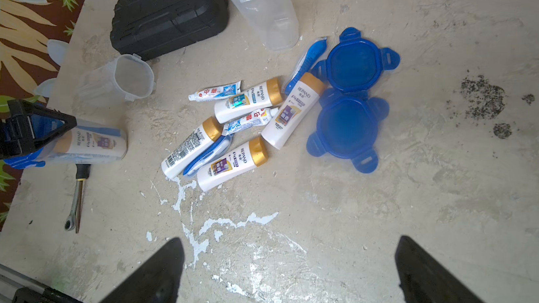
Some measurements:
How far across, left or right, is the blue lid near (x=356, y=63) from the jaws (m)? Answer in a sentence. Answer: To line the gripper up with the blue lid near (x=356, y=63), it needs to move 0.104 m to the right.
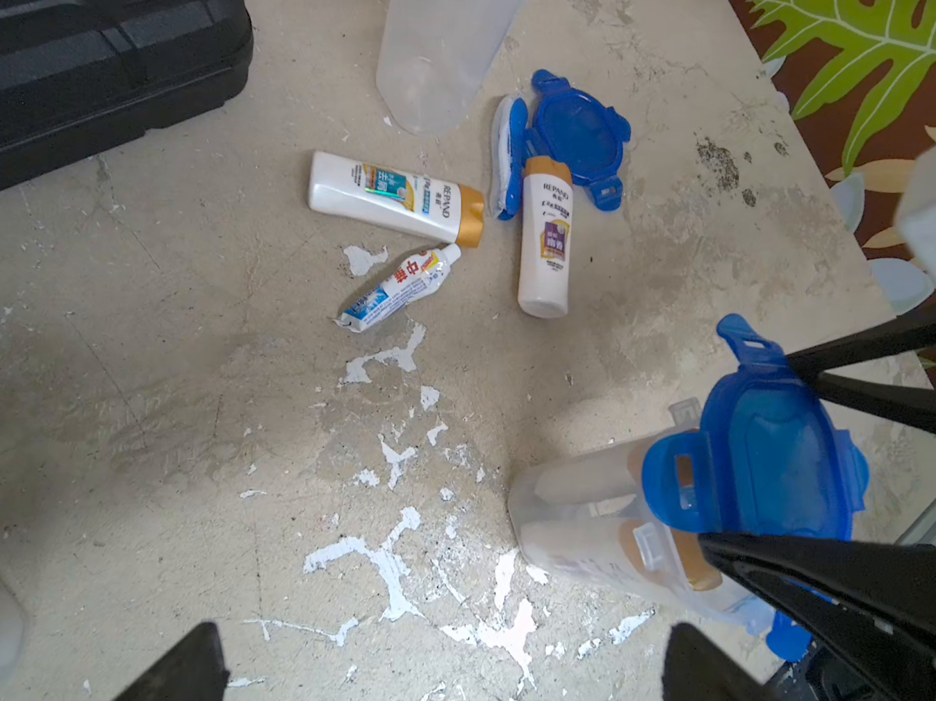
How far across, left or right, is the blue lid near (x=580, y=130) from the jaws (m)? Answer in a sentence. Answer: To line the gripper up with the blue lid near (x=580, y=130), it needs to move 0.118 m to the right.
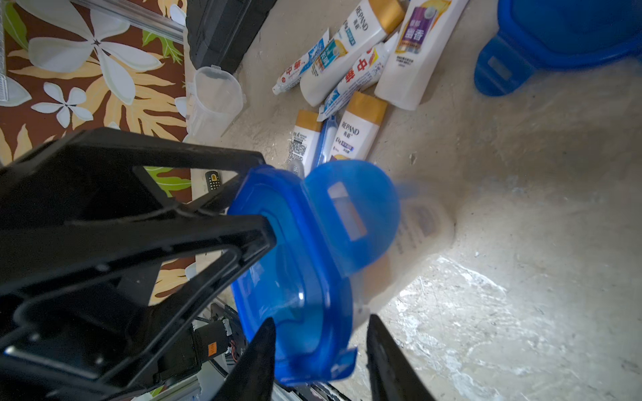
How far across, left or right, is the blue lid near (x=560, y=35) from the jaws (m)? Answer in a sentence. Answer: To line the gripper up with the blue lid near (x=560, y=35), it needs to move 0.134 m to the right.
